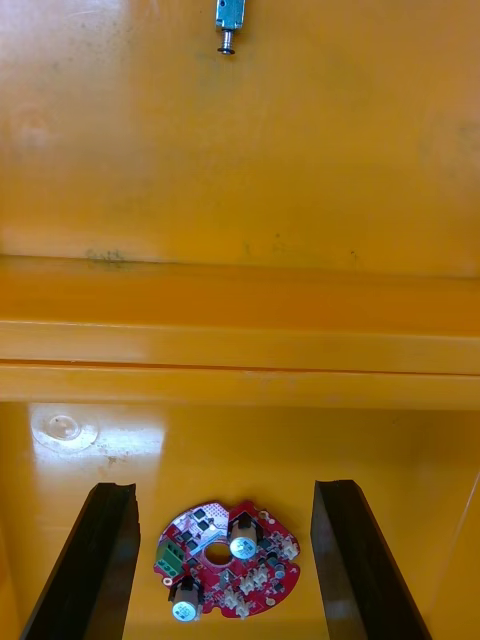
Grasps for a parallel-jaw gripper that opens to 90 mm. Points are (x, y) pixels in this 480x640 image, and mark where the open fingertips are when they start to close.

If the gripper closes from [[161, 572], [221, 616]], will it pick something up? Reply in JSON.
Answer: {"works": true}

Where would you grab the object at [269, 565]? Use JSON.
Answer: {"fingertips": [[216, 508], [314, 574]]}

